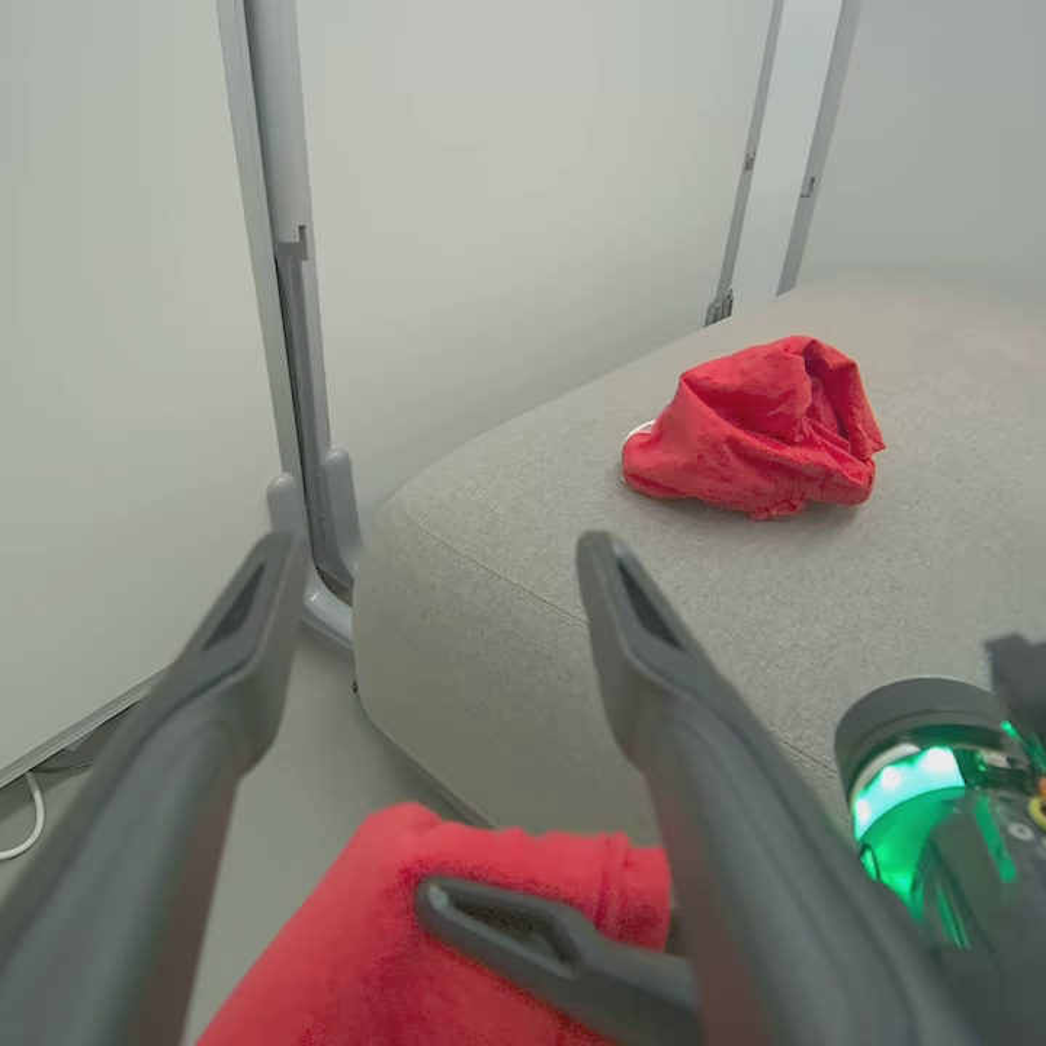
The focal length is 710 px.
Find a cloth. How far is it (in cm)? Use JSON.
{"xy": [759, 445], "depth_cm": 44.8}
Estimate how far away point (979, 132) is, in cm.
107.3
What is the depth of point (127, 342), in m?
0.609
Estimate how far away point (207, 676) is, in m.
0.076
